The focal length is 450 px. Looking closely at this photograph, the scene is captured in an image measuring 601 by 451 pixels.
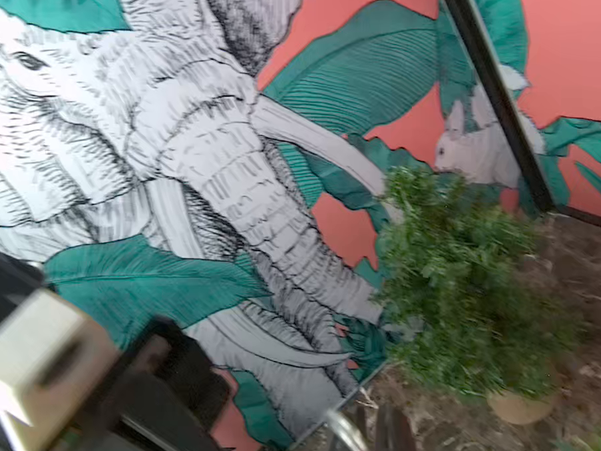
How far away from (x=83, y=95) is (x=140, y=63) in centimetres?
8.7

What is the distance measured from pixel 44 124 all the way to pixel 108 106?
8.5 centimetres

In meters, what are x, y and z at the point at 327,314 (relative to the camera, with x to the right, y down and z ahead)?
(0.058, 0.152, 0.870)

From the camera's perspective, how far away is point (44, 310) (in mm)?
178

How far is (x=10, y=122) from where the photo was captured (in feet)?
2.178

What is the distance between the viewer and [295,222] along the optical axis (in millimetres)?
802

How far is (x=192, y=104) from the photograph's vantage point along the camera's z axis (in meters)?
0.707

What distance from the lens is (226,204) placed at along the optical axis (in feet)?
2.507

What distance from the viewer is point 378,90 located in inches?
30.55

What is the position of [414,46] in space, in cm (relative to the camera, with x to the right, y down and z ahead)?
(21.1, -30.8, 77.3)

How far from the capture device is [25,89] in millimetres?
655

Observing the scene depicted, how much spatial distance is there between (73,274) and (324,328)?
0.425 metres

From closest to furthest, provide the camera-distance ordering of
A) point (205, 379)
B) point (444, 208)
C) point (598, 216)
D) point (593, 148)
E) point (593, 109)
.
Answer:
point (205, 379), point (444, 208), point (593, 109), point (593, 148), point (598, 216)

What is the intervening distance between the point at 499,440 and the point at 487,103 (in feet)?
1.847

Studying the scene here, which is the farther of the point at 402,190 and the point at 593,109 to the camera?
the point at 593,109

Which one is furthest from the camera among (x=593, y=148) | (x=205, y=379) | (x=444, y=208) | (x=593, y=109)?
(x=593, y=148)

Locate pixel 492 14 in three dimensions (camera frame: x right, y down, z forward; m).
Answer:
(0.342, -0.350, 0.724)

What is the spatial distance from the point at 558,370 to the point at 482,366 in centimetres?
20.3

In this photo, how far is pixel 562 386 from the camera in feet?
1.999

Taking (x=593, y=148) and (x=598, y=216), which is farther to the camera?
(x=598, y=216)

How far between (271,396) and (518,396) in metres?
0.457

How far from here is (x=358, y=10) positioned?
73.0 cm

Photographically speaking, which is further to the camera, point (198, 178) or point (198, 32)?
point (198, 178)
